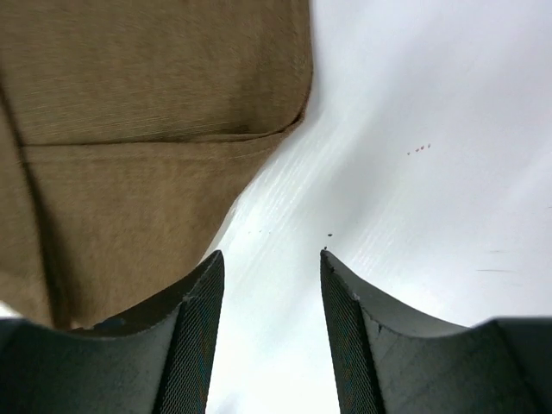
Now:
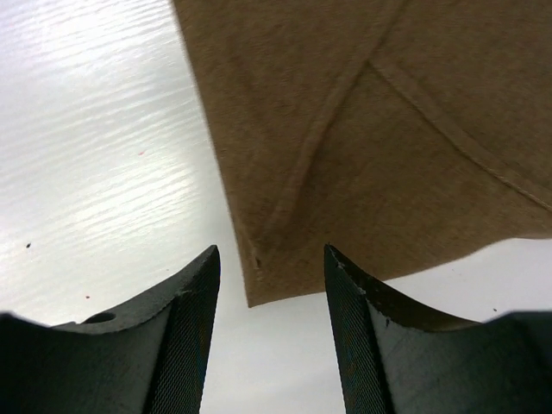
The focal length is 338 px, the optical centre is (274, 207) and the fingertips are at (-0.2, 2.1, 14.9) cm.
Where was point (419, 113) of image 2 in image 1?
[84, 160]
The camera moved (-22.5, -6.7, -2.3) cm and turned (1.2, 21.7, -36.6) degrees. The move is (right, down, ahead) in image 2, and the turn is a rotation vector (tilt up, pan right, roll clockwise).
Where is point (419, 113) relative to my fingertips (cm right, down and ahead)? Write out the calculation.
Same point in image 1: (84, 160)
Lens distortion: small
Corrected for the turn = (84, 160) rotated by (-1.2, -21.7, 36.6) degrees = (-31, -32)
Parallax in x = -31 − 419 = -450 px
Pixels from centre = -31 − 274 = -305 px
Depth = (focal length × move right − pixels from centre × move ahead) ÷ parallax = (338 × (-22.5) − (-305) × (-2.3)) ÷ (-450) = (-7605 − 701.5) ÷ (-450) = -8306.5 ÷ (-450) = 18.5 cm
Right of the camera = (x − centre x) × depth ÷ focal length = (419 − 274) × 18.5 ÷ 338 = 7.9 cm
Down from the camera = (y − centre y) × depth ÷ focal length = (113 − 207) × 18.5 ÷ 338 = -5.1 cm
Offset = (right, down, depth) − fingertips = (7.9, -5.1, 18.5) − (-0.2, 2.1, 14.9) = (8.1, -7.2, 3.6) cm
Between the fingers? no
